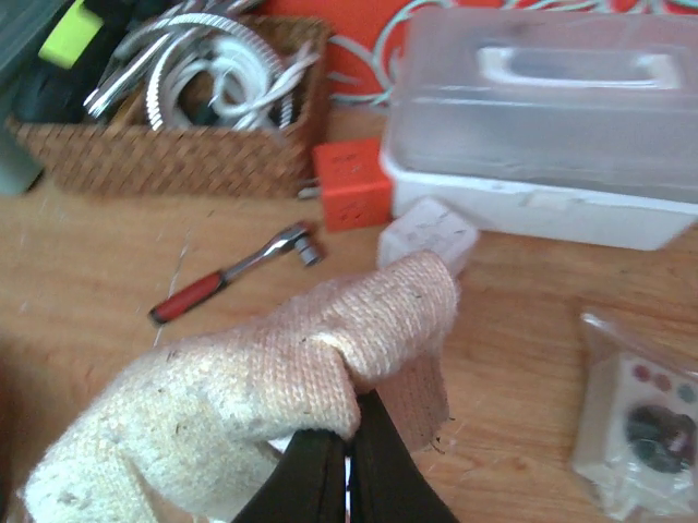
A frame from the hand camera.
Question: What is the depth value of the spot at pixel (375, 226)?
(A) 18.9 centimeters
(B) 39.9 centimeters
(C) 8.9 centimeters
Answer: B

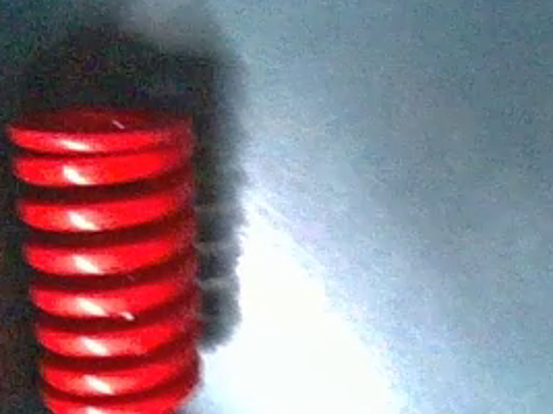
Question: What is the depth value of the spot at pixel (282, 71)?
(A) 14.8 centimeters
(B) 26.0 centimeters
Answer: A

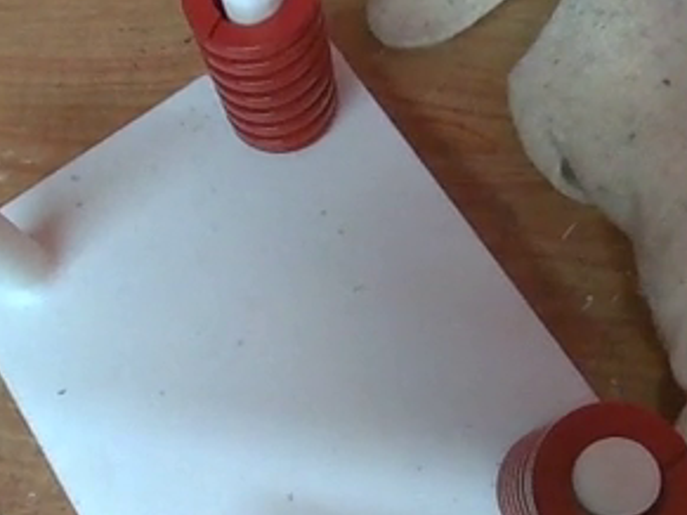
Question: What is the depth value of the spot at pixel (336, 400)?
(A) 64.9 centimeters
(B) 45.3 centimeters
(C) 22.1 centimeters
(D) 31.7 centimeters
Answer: C

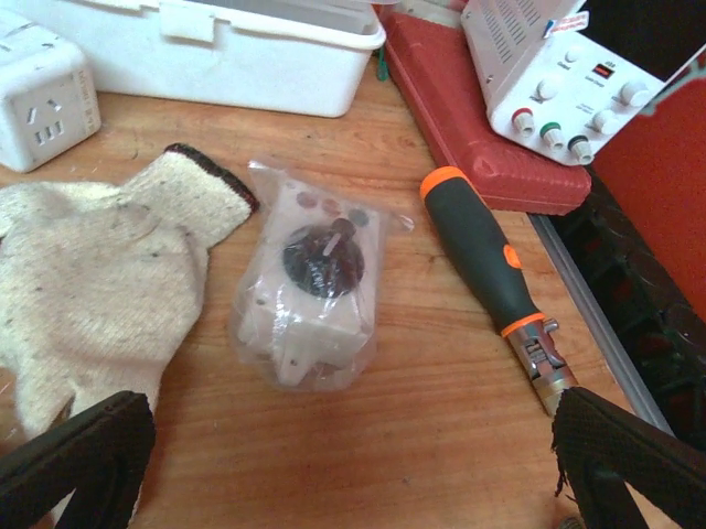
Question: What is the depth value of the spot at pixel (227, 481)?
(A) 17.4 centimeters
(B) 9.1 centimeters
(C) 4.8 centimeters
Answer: A

